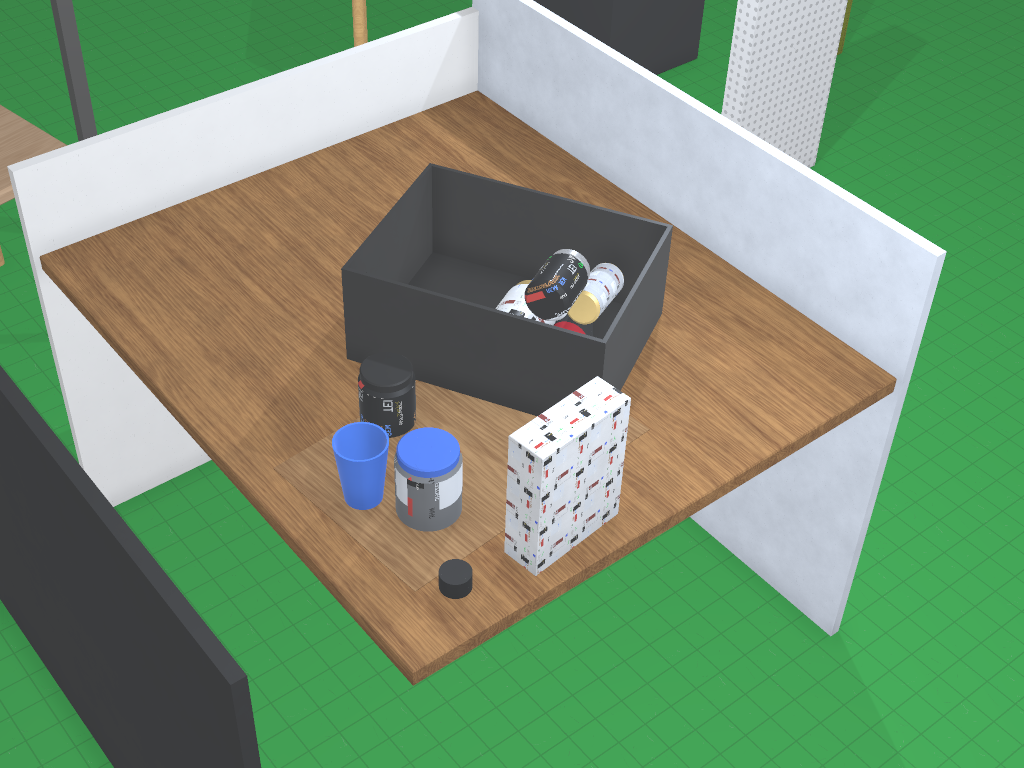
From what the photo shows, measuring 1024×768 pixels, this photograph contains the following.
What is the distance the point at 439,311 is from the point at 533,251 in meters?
0.31

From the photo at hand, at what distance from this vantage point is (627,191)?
2512mm

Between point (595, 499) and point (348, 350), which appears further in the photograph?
point (348, 350)

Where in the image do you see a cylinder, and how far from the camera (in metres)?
[455, 578], 1.814 metres

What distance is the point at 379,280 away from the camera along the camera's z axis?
2034 mm

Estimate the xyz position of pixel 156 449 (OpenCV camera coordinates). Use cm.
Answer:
(-67.6, 12.5, 273.8)

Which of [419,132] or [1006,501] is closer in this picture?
[419,132]

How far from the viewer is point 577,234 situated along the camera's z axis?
7.297ft

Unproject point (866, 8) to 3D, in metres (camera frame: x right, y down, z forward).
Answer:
(1.074, -1.138, 4.363)

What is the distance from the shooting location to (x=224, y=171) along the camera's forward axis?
8.126 ft

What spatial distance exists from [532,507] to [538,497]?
0.03 meters

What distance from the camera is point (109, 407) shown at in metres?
2.60

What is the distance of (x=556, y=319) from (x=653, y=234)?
241 millimetres

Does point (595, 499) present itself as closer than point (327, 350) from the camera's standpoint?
Yes

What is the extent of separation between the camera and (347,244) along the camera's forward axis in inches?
93.65

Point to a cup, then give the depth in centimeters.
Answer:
(361, 463), 186.0 centimeters

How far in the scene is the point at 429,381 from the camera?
2.12 metres

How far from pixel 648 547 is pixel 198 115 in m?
1.13

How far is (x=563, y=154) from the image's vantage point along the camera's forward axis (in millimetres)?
2600
